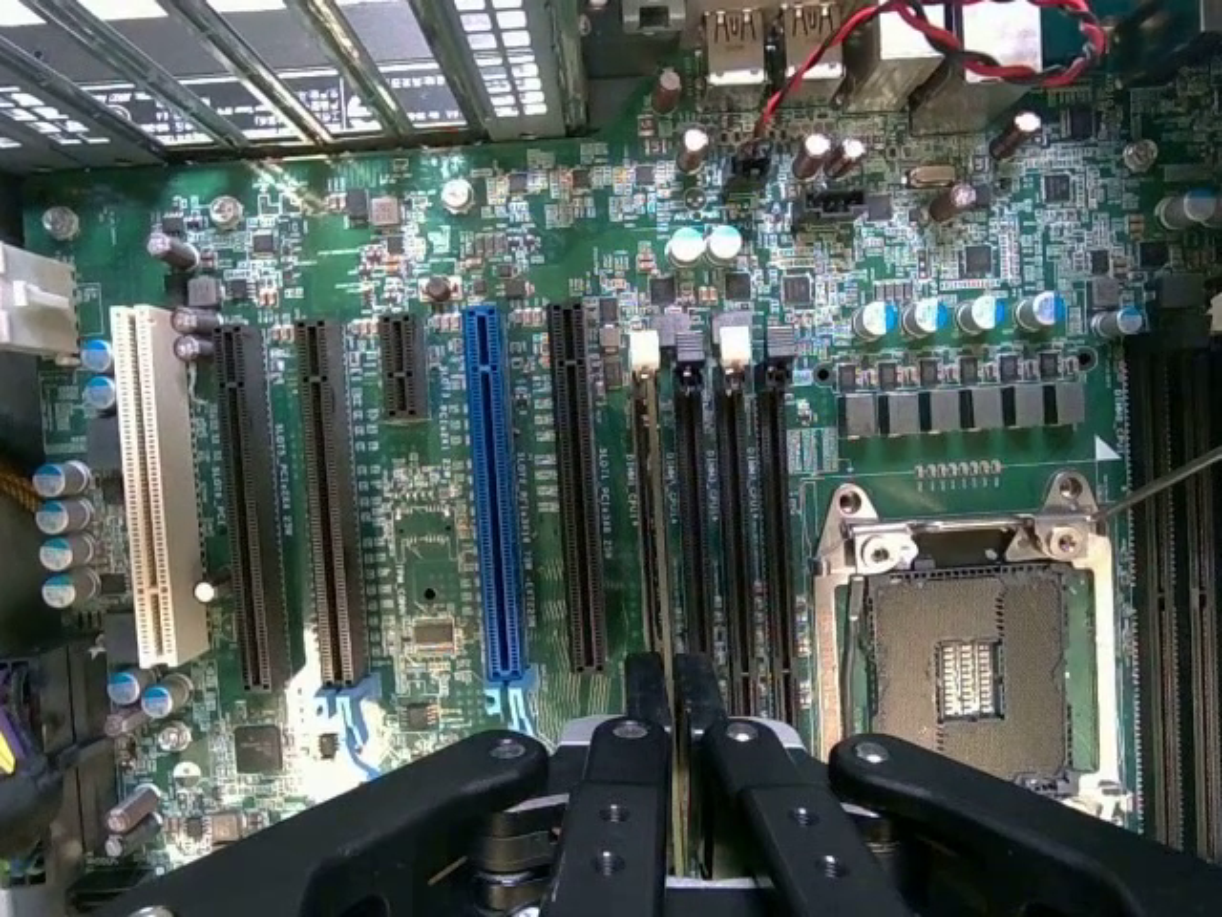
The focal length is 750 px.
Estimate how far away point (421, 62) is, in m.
0.190
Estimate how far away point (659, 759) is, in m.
0.100
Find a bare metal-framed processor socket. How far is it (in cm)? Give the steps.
Position in the image: (967, 661)
Edges: (820, 662), (1114, 642)
Apparent size = sqrt((1114 - 820)^2 + (662 - 642)^2) = 295 px
Actual size ≈ 7.6 cm
Distance from the camera = focal length * actual size / apparent size = 750 * 7.6 / 295 = 19.3 cm
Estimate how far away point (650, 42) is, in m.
0.175
